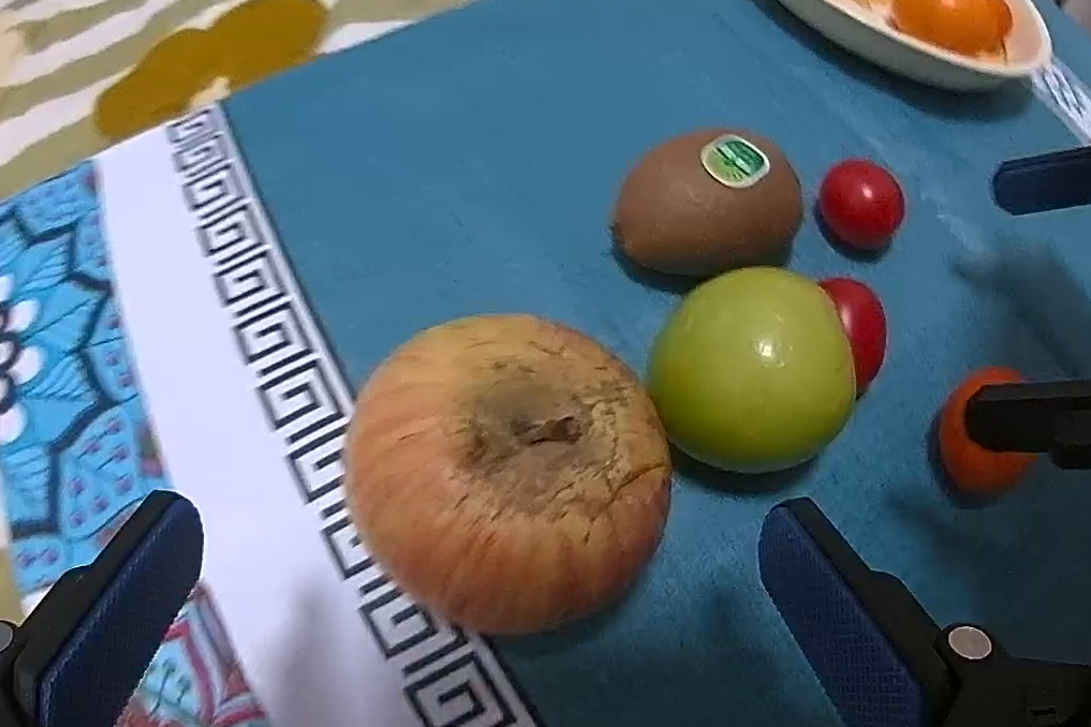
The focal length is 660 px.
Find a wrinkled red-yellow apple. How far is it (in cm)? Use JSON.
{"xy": [507, 470], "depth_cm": 11.8}
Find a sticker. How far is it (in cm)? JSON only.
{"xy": [737, 162], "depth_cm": 18.6}
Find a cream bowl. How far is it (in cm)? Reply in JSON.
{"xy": [821, 6], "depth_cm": 24.7}
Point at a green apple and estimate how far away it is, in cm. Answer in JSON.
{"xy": [749, 369], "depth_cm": 14.3}
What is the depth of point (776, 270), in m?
0.158
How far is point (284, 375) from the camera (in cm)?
19.6
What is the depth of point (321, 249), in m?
0.221
